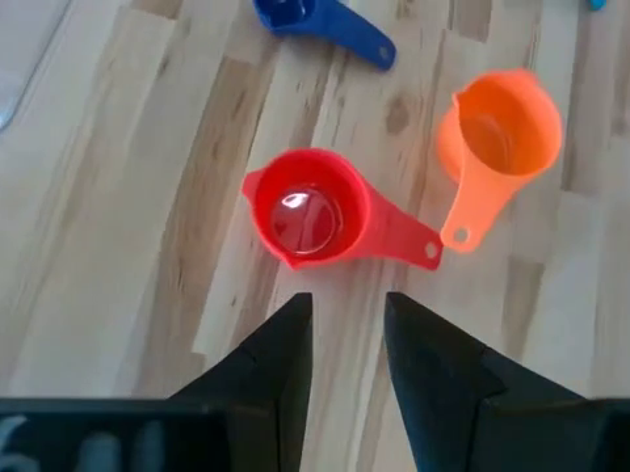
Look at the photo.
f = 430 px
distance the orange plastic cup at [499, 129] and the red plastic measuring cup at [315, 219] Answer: 18.5cm
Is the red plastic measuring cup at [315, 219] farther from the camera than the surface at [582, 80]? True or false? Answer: false
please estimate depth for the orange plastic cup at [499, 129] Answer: 35.8cm
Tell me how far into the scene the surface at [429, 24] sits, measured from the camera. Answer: 38.8cm
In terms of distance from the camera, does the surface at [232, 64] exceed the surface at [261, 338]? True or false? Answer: true
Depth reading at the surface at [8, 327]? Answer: 28.3cm
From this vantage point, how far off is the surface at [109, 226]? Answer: 30.7cm
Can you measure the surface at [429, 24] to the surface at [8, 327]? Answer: 41.6cm
